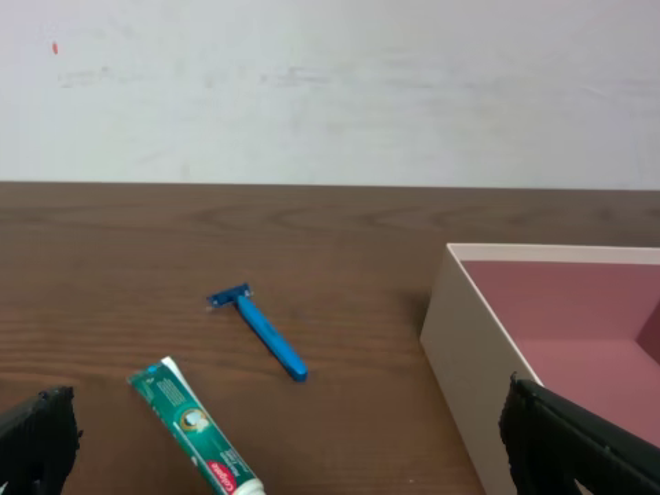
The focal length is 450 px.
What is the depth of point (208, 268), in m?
0.442
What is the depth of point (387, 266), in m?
0.460
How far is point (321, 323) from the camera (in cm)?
37.9
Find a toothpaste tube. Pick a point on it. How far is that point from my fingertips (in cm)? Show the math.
Where the fingertips would meet: at (275, 406), depth ≈ 9.5 cm
Toothpaste tube: at (160, 384), depth ≈ 29.8 cm
Forward = object depth − fingertip depth = 29.8 − 9.5 = 20.3 cm
Right of the fingertips ≈ -7.9 cm
Down from the fingertips ≈ 5.7 cm
Distance = √(forward² + right² + down²) = √(20.3² + (-7.9)² + 5.7²) = 22.5 cm
